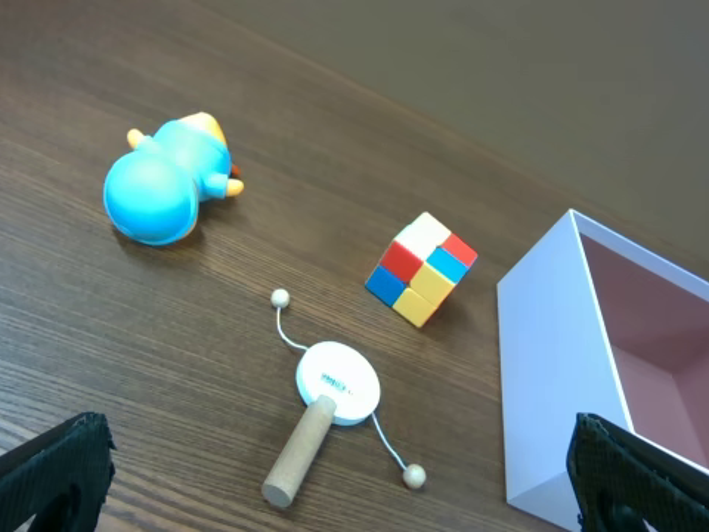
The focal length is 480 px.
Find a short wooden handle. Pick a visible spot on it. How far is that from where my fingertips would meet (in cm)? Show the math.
Where the fingertips would meet: at (337, 436), depth ≈ 9.5 cm
Short wooden handle: at (287, 475), depth ≈ 21.4 cm
Forward = object depth - fingertip depth = 21.4 - 9.5 = 11.9 cm
Right of the fingertips ≈ -2.3 cm
Down from the fingertips ≈ 6.0 cm
Straight-line distance = sqrt(forward^2 + right^2 + down^2) = sqrt(11.9^2 + (-2.3)^2 + 6.0^2) = 13.5 cm
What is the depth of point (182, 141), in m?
0.30
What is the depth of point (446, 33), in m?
0.54
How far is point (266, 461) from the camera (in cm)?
23.3
